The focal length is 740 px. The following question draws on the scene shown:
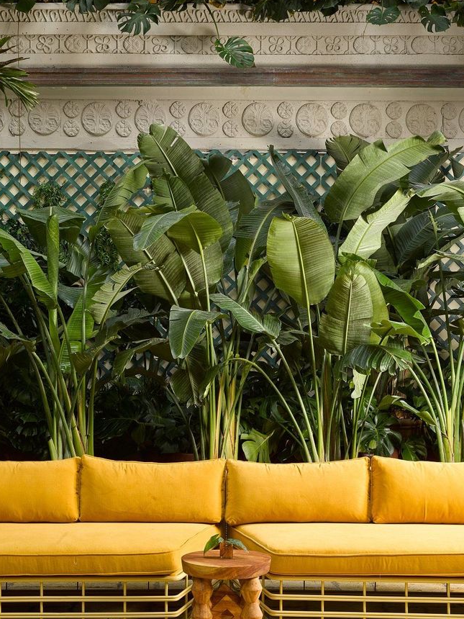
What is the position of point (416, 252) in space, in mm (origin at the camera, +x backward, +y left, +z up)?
(-4591, -1134, 352)

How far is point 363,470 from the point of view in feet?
11.5

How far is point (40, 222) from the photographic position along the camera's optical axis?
13.0 feet

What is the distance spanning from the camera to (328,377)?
422cm

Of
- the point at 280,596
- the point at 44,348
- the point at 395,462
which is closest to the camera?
the point at 280,596

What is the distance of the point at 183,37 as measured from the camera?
5150 millimetres

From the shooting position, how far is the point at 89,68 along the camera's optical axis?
5117mm

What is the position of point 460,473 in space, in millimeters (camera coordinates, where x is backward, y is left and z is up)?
(-3459, -1066, -766)

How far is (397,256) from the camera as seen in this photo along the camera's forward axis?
4632mm

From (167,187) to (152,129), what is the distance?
395 millimetres

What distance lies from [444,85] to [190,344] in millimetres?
2913

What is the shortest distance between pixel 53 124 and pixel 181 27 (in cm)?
111

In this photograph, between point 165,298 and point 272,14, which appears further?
point 272,14

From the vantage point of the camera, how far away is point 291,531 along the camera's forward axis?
3.19 m

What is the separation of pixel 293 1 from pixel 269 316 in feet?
7.80

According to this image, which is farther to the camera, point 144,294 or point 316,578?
point 144,294

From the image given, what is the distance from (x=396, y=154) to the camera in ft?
14.0

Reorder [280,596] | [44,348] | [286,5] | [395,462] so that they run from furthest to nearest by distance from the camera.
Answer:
[286,5], [44,348], [395,462], [280,596]

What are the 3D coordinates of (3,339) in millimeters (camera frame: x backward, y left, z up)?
(-4384, 1360, -178)

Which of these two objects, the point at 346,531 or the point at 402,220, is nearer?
the point at 346,531

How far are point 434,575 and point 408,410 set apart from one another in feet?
6.20

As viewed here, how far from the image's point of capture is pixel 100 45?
5137 mm

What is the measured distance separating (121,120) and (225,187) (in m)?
1.03
